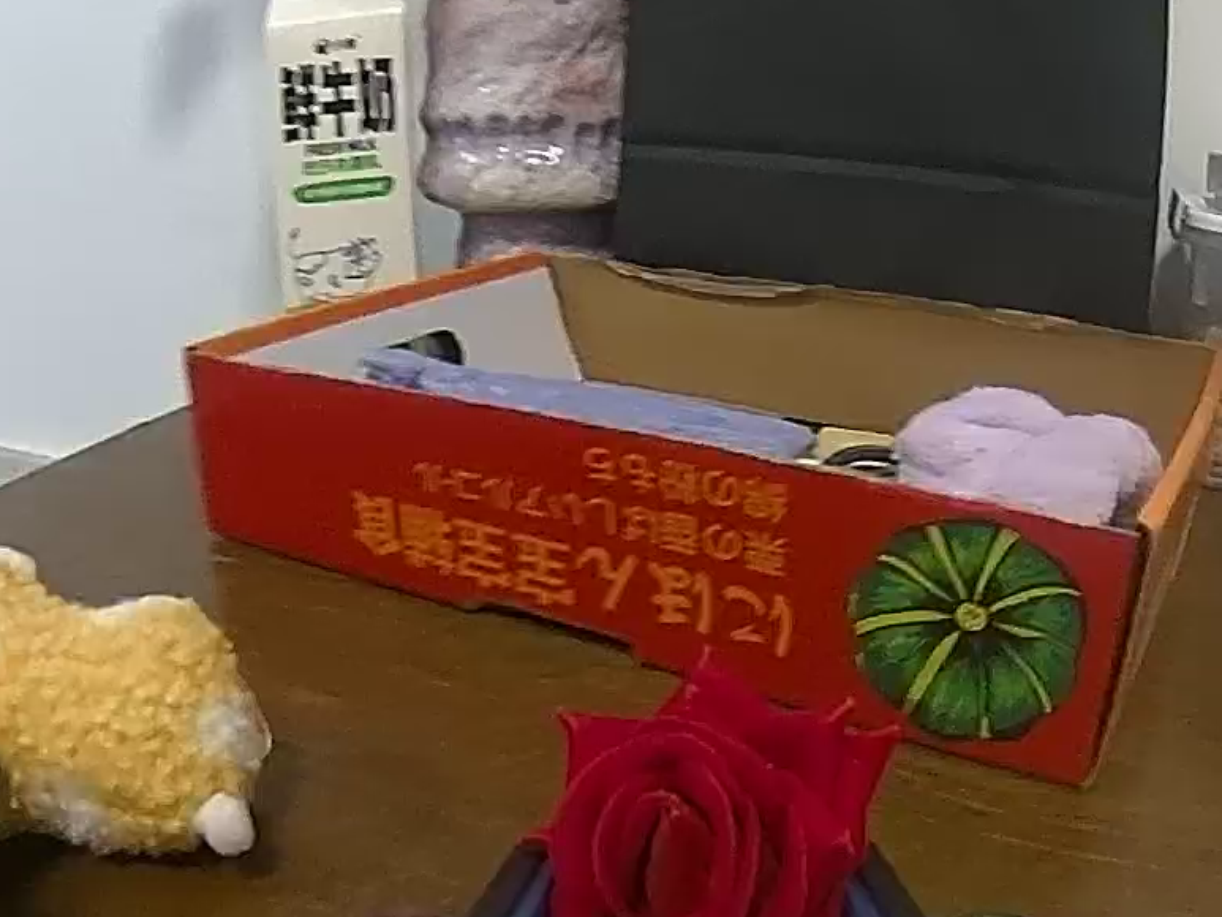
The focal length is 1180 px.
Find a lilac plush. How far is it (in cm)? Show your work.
Location: (987, 443)
Edges: (905, 424), (1154, 479)
Apparent span = √((1154 − 905)² + (479 − 424)²) = 255 px
Actual span ≈ 6.3 cm
Depth = focal length × actual span ÷ apparent span = 1180 × 6.3 ÷ 255 = 29.2 cm
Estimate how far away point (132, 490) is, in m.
0.464
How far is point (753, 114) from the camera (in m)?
0.504
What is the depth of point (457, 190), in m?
0.554
